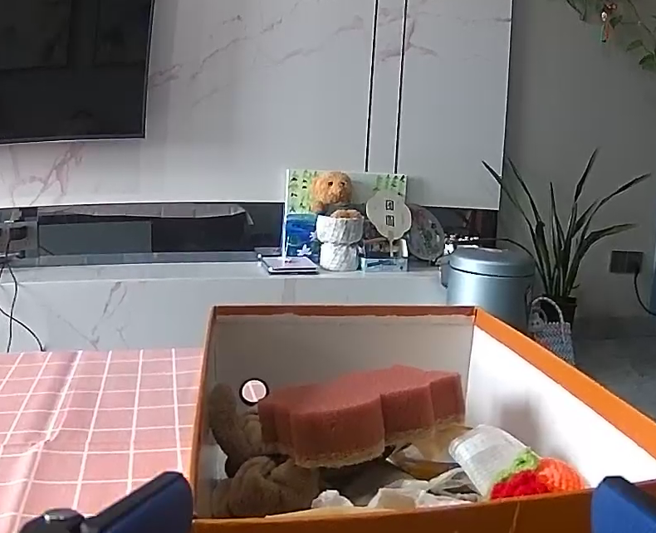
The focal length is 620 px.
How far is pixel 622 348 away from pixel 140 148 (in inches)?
72.30

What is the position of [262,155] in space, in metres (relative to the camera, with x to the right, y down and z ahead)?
(-0.205, -0.346, 1.923)

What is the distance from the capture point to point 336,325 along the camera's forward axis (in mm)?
478

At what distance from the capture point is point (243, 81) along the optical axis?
187.0cm

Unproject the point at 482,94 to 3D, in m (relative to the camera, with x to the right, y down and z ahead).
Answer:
(0.513, -0.595, 2.027)

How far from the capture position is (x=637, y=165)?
220.9 centimetres

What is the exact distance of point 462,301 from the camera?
5.475ft

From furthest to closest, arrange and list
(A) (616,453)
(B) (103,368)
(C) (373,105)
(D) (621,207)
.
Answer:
(D) (621,207)
(C) (373,105)
(B) (103,368)
(A) (616,453)

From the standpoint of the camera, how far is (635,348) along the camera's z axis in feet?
7.09

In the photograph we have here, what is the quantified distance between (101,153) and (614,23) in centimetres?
188.4

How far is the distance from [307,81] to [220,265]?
0.63m

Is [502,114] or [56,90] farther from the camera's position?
[502,114]

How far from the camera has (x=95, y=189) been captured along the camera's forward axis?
183.4 centimetres

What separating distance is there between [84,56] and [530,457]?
1.74 meters

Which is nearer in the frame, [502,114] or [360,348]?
[360,348]

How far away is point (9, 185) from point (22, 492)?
164.5 cm

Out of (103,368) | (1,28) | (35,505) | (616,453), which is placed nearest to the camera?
(616,453)

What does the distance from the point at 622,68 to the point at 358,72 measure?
1048 mm

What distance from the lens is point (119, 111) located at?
1702 mm

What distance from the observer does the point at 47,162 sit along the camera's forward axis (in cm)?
178.6

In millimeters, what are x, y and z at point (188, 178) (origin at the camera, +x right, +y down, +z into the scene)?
(-433, -274, 1887)

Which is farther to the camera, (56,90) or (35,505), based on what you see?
(56,90)

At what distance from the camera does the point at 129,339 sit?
166.8 cm
